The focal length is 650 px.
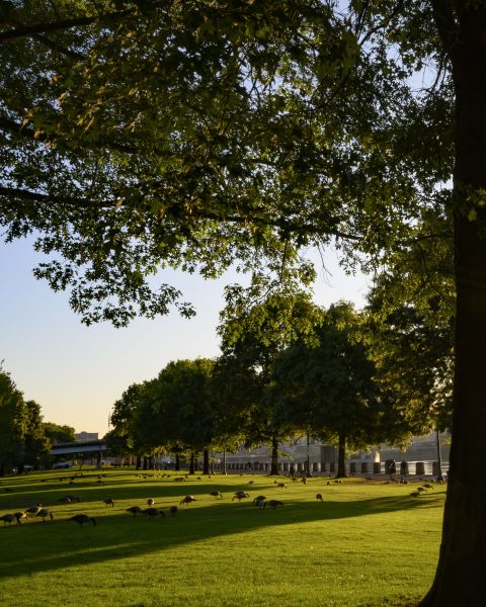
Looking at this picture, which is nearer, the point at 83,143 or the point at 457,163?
the point at 457,163

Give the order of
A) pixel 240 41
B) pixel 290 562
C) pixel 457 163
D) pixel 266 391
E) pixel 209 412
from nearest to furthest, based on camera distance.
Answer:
pixel 240 41 → pixel 457 163 → pixel 290 562 → pixel 266 391 → pixel 209 412

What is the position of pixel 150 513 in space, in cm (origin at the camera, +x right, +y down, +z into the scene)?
(-347, 786, 2423)

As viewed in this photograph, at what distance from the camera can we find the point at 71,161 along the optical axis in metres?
14.5

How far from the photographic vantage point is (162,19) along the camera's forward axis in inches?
340

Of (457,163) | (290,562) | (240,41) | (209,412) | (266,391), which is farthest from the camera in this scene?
(209,412)

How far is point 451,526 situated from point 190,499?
79.0ft

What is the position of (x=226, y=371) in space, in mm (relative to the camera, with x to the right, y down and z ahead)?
(-1623, 6640, 62906)

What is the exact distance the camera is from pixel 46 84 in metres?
13.0

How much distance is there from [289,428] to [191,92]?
4825 cm

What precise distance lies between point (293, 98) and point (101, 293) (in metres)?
6.69

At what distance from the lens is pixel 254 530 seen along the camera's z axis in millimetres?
21047

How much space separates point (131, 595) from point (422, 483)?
153 feet

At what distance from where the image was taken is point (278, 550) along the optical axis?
1677 cm

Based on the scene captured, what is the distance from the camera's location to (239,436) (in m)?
65.7

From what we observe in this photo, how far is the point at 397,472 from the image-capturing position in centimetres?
7719

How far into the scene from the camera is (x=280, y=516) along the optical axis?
25.6 meters

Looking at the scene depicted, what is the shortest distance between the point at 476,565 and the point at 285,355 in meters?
45.8

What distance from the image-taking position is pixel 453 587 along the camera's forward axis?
26.8 ft

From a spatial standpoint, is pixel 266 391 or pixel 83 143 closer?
pixel 83 143

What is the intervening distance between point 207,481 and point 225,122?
49.7m

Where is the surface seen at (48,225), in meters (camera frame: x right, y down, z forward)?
(-4.62, -1.86, 15.34)

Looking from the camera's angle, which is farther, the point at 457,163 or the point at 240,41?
the point at 457,163
